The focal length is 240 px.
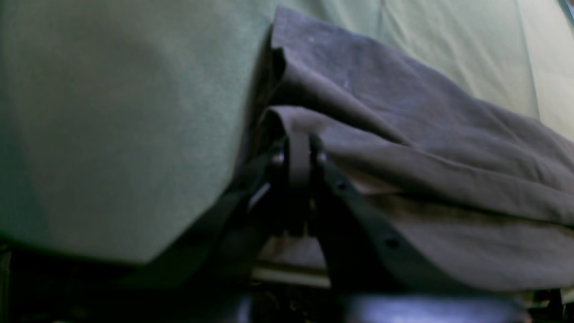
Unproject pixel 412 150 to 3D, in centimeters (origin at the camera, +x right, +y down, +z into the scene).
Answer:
(9.0, -1.0, 18.1)

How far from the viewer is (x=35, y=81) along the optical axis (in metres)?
0.13

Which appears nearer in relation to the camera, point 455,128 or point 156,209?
point 156,209

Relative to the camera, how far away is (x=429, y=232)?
0.597 ft

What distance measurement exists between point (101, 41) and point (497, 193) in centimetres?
31.0

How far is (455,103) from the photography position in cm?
21.6

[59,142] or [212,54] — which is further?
[212,54]

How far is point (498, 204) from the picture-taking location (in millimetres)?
203

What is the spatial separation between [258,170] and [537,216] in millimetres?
269

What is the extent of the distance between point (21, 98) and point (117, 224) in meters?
0.08

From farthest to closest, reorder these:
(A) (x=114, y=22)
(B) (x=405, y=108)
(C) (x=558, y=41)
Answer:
(C) (x=558, y=41) → (B) (x=405, y=108) → (A) (x=114, y=22)

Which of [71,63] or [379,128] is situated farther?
[379,128]

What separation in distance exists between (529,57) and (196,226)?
445 millimetres

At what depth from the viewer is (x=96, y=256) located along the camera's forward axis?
0.396 ft

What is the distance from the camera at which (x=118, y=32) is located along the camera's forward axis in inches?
5.78

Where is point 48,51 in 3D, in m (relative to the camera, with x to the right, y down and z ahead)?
(-0.135, -0.062, 0.132)

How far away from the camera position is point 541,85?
12.06 inches

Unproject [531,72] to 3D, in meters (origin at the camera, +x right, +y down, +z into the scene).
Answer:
(0.306, -0.117, 0.305)

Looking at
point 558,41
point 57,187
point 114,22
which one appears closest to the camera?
point 57,187

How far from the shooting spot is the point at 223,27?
0.562 feet

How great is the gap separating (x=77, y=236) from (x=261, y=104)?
123mm

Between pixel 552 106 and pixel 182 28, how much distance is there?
0.43 meters

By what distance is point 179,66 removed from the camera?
0.15m
